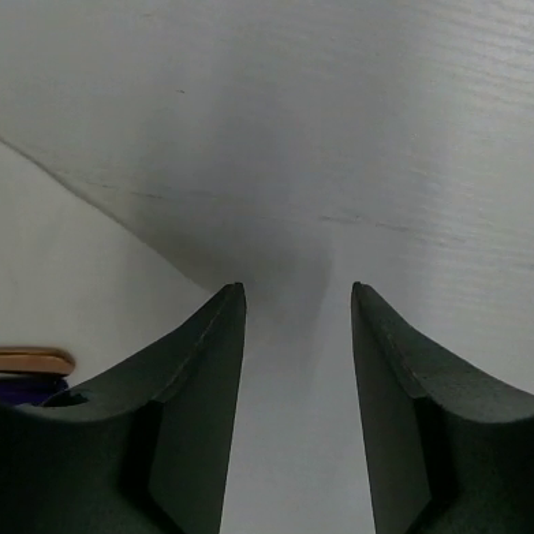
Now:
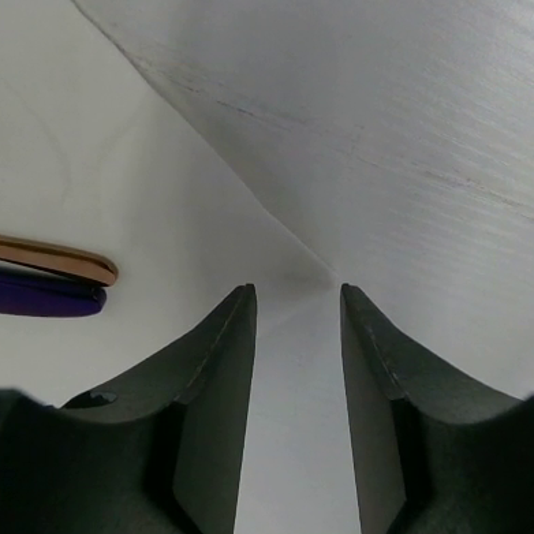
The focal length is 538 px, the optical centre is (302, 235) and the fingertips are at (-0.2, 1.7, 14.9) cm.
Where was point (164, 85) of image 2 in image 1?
[82, 187]
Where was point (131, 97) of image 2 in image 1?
[57, 203]
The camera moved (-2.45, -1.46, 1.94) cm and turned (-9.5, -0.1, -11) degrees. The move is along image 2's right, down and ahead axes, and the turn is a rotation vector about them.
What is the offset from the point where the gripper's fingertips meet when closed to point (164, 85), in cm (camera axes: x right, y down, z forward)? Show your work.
In image 1: (82, 187)
Lens distortion: small
With the camera's turn undone = (82, 187) rotated by (9.5, 0.1, 11) degrees = (98, 52)
Disparity in x = 98 - 164 = -66 px
Pixels from centre = 98 - 302 = -204 px
Depth = (focal length * move right - pixels from centre * move ahead) / disparity = (538 * (-2.45) - (-204) * 1.94) / (-66) = (-1318.1 - (-395.76)) / (-66) = -922.34 / (-66) = 14.0 cm
Right of the camera = (x - centre x) * depth / focal length = (164 - 302) * 14.0 / 538 = -3.6 cm
Down from the camera = (y - centre y) * depth / focal length = (85 - 235) * 14.0 / 538 = -3.9 cm
Offset = (right, down, depth) - fingertips = (-3.6, -3.9, 14.0) - (-0.2, 1.7, 14.9) = (-3.4, -5.6, -0.9) cm
Would the fingertips close on that exact spot? no
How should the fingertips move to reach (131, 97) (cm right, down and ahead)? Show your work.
In image 1: (57, 203)
Lens distortion: small
With the camera's turn undone = (57, 203) rotated by (9.5, 0.1, 11) degrees = (70, 64)
Disparity in x = 70 - 131 = -61 px
Pixels from centre = 70 - 302 = -232 px
Depth = (focal length * move right - pixels from centre * move ahead) / disparity = (538 * (-2.45) - (-232) * 1.94) / (-61) = (-1318.1 - (-450.08)) / (-61) = -868.02 / (-61) = 14.2 cm
Right of the camera = (x - centre x) * depth / focal length = (131 - 302) * 14.2 / 538 = -4.5 cm
Down from the camera = (y - centre y) * depth / focal length = (97 - 235) * 14.2 / 538 = -3.6 cm
Offset = (right, down, depth) - fingertips = (-4.5, -3.6, 14.2) - (-0.2, 1.7, 14.9) = (-4.3, -5.3, -0.7) cm
Would the fingertips close on that exact spot? no
